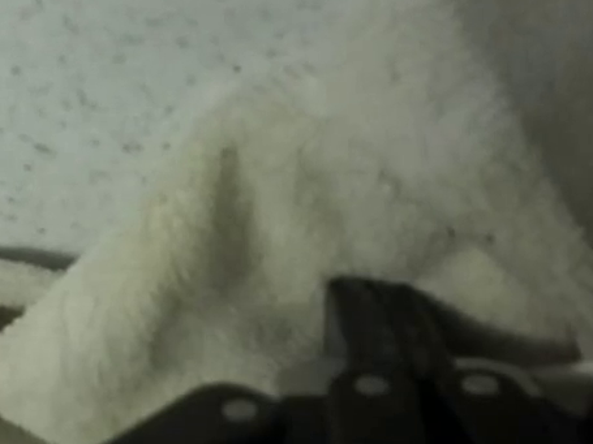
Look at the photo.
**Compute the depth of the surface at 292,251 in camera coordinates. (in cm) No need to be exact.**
16 centimeters.

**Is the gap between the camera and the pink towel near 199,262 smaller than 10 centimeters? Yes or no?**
I can't find the pink towel in this picture.

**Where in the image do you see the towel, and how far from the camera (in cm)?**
133,307, 16 centimeters

